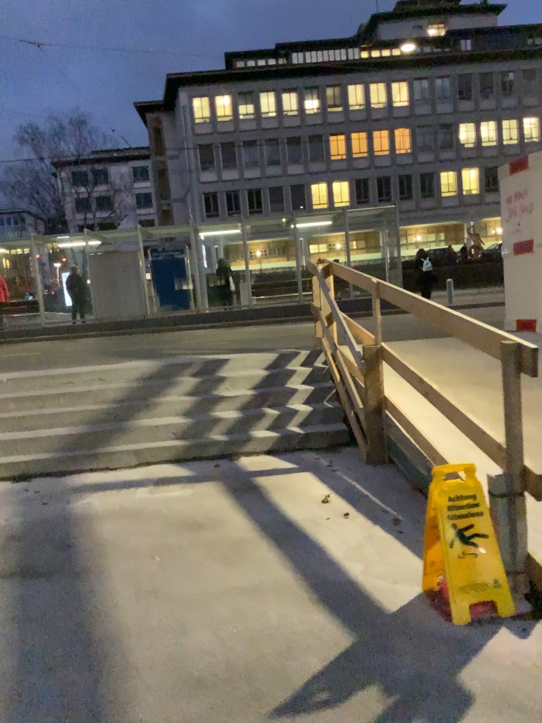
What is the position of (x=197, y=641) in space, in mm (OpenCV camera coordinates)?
(-304, 1212, 2521)

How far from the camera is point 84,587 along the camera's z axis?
3137mm

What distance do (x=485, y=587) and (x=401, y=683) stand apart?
2.06ft

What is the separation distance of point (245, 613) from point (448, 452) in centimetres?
195

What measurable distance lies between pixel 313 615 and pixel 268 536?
1.01m

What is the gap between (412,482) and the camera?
169 inches

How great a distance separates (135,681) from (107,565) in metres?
1.20

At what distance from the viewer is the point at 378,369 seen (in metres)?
4.86

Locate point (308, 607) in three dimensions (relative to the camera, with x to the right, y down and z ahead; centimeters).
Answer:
(17, 116, 273)

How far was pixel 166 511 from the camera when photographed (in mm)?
4266

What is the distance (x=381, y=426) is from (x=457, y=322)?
1.88 m

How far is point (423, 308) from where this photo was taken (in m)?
3.52

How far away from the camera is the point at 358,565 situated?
10.3 feet

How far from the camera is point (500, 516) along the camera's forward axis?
2662mm

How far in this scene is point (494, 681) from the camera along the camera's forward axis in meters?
2.11

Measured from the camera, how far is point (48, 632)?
2.70 metres

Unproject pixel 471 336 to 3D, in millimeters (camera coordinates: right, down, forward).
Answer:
(990, -86, 2936)
